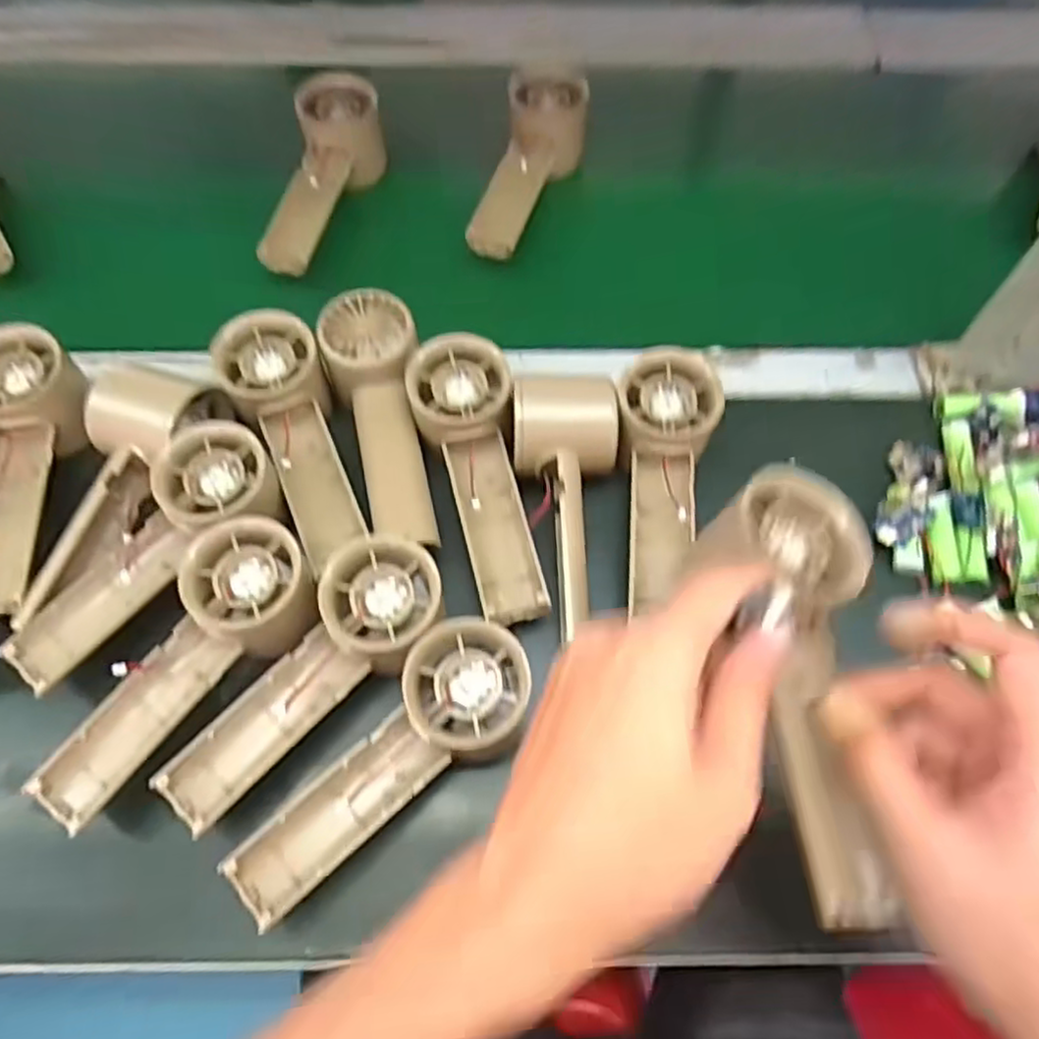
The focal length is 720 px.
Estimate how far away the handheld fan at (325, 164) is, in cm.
50.1
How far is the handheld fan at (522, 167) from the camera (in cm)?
50.8
